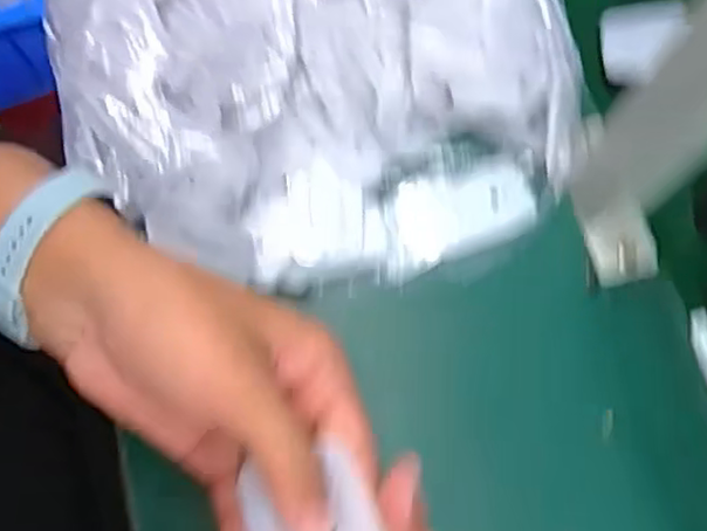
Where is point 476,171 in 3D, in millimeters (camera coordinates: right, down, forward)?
(80, -61, 489)

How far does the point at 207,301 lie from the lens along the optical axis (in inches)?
10.97

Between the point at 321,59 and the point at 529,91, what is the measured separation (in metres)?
0.130

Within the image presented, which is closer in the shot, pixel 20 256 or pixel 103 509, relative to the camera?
pixel 20 256

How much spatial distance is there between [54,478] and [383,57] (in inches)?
12.08

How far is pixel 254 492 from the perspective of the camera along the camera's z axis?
0.278 metres

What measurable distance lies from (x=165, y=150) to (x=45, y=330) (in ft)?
0.566

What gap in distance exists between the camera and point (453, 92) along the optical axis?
46.8 cm

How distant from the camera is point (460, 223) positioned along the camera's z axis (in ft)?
1.551

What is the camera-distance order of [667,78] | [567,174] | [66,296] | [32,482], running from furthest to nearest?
[567,174] → [32,482] → [667,78] → [66,296]

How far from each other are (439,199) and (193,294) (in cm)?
23.9

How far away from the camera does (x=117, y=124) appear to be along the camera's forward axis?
452 mm

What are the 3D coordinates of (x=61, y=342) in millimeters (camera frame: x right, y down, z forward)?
(-113, 29, 298)

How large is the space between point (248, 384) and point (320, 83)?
0.249m

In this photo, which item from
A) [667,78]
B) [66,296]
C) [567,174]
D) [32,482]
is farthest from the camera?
[567,174]

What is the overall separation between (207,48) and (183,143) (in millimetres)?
61

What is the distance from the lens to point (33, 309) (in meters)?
0.298

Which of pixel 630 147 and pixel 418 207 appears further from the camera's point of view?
pixel 418 207

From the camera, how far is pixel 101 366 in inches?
11.45

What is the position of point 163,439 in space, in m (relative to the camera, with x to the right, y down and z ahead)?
(-0.075, 0.068, 0.308)

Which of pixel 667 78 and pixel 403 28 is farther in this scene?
pixel 403 28

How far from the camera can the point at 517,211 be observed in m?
0.472

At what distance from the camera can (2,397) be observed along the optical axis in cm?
43.7
